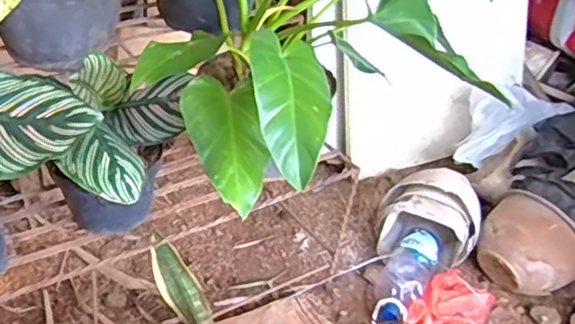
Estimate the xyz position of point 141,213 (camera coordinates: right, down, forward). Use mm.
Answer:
(-219, 77, 897)

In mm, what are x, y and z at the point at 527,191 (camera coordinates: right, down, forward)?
(461, 59, 1290)

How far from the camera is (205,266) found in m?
1.29

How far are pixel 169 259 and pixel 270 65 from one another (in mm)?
505

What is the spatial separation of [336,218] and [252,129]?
2.518ft

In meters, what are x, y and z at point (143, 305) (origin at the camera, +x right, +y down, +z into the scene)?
(-0.279, 0.277, 1.157)

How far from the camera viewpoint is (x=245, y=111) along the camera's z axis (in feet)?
2.39

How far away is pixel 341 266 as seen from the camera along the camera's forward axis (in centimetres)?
135.9

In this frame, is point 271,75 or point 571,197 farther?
point 571,197

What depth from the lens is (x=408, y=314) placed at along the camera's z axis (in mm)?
1178

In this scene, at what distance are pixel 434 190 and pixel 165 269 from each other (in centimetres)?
57.2

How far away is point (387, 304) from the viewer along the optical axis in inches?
46.74

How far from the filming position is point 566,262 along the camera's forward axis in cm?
123.7

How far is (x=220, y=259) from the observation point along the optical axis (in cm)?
131.4

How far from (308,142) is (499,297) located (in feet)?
2.65

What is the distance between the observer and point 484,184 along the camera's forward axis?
4.929ft

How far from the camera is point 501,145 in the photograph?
4.954 ft

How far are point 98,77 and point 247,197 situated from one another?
0.25m

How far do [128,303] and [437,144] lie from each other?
891 millimetres
